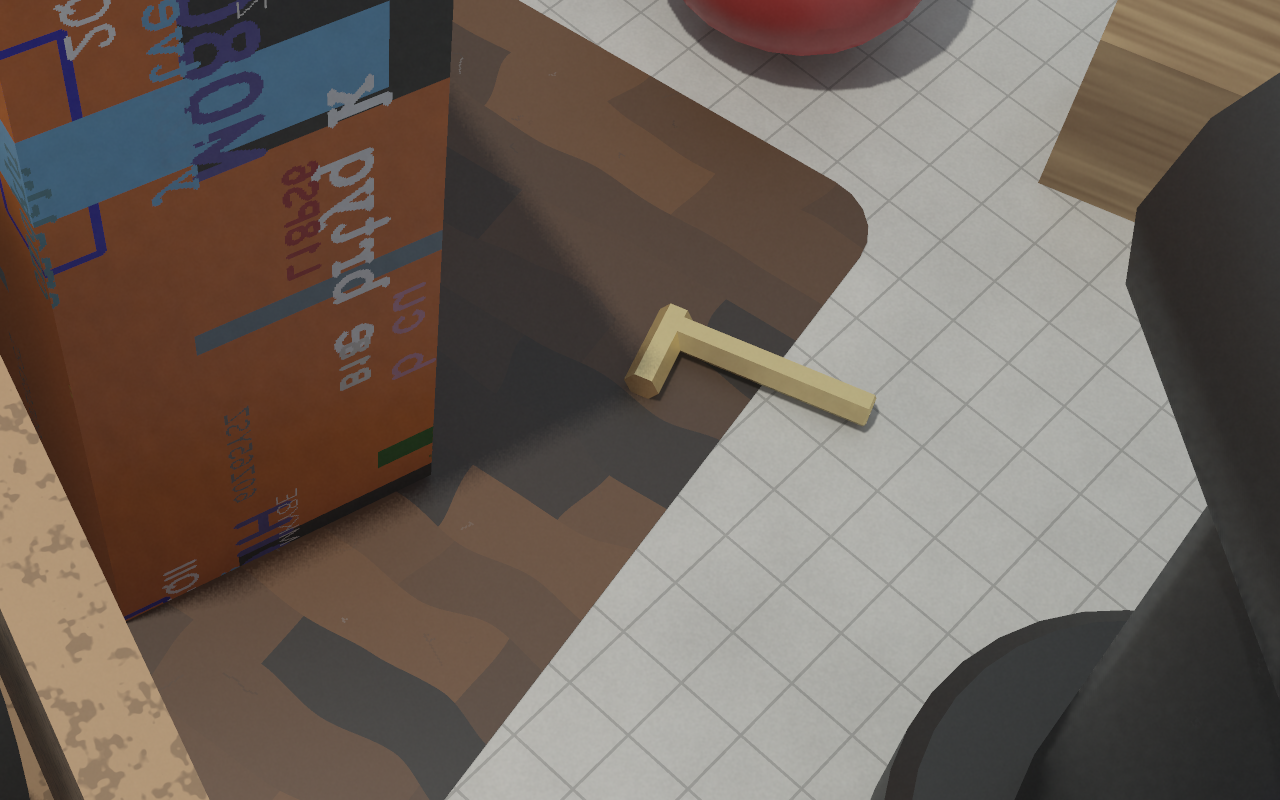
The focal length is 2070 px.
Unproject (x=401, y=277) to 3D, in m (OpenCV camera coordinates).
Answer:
(-0.039, -0.020, 0.342)

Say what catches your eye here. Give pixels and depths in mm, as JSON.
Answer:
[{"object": "block", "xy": [1158, 93], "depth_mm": 428}]

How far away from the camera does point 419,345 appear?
363 millimetres

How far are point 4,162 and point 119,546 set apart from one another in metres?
0.099

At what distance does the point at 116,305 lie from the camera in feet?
0.996

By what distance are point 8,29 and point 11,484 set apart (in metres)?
0.057

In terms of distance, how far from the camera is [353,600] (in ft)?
1.277

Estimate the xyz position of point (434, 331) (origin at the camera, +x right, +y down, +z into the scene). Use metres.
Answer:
(-0.036, -0.012, 0.362)

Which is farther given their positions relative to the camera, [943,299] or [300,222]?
[943,299]

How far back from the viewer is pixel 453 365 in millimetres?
420

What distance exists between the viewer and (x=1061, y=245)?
0.454 m

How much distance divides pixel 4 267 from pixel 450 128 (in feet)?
0.488

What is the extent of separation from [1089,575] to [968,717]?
0.229ft

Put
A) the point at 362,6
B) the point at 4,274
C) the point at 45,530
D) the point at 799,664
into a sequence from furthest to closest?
the point at 799,664
the point at 4,274
the point at 362,6
the point at 45,530

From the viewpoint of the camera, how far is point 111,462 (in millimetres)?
336

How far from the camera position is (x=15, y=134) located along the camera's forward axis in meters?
0.263

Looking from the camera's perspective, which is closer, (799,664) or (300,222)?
(300,222)

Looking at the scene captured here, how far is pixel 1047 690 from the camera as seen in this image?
35.6 centimetres
